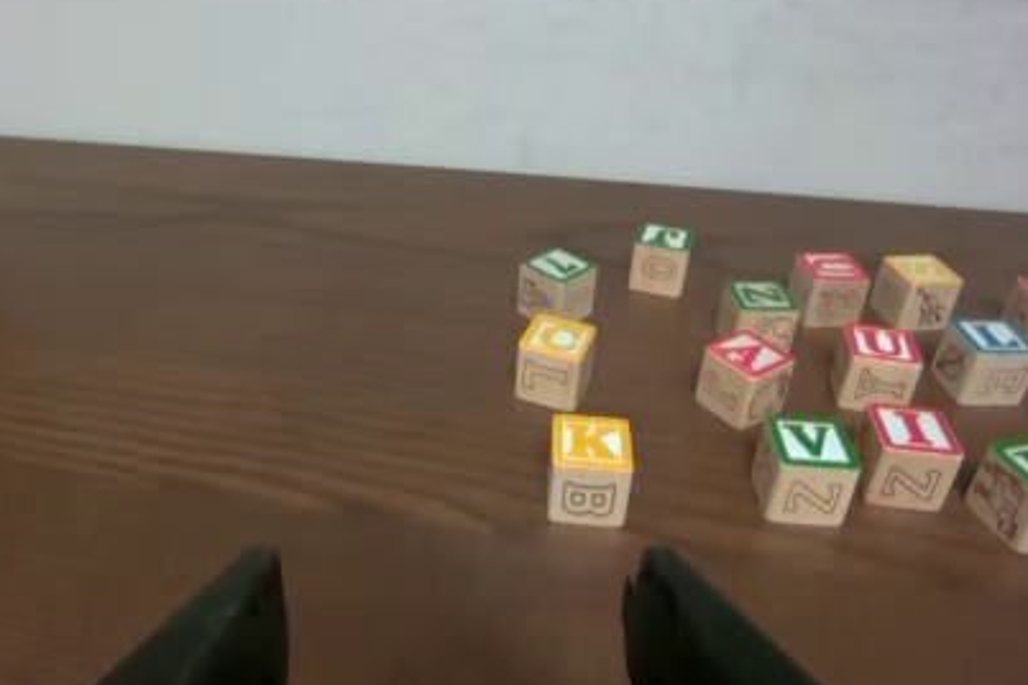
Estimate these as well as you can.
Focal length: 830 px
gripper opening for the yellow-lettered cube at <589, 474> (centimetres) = 3
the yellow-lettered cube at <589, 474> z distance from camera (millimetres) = 310
